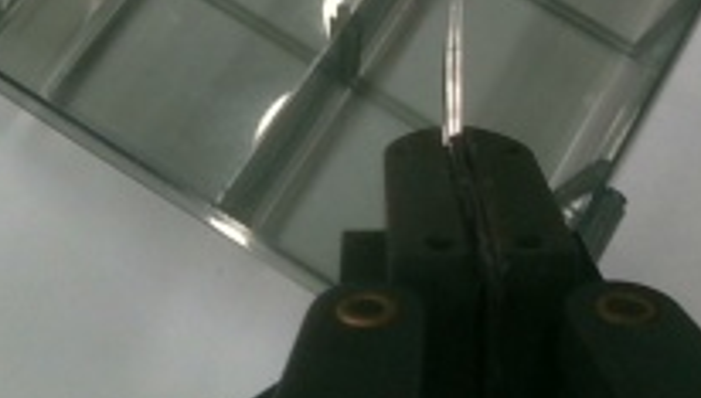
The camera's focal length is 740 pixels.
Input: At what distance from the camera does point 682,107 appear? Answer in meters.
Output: around 0.195 m
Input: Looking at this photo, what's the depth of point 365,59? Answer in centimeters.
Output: around 19.1 cm
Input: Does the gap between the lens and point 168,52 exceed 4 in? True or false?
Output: true
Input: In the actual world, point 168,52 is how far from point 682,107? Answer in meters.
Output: around 0.138 m
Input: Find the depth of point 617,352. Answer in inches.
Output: around 2.6 in
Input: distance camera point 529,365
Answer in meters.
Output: around 0.079 m
